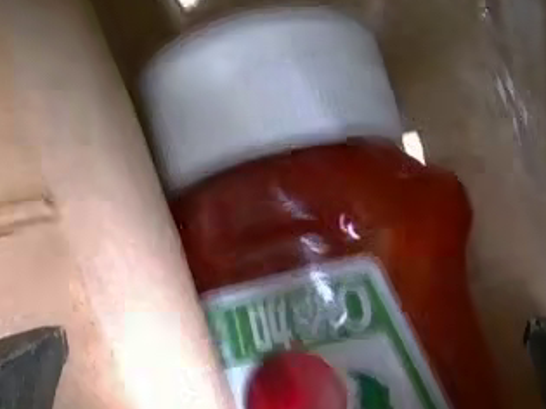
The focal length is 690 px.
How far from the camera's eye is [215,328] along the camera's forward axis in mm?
108

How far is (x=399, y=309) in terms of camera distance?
4.05 inches

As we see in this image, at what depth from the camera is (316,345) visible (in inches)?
4.03

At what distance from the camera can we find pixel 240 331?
10.6cm

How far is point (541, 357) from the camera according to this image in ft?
0.315

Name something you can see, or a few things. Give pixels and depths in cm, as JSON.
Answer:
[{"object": "ketchup bottle", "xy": [349, 390], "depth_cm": 10.1}]

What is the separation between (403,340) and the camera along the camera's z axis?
102 millimetres
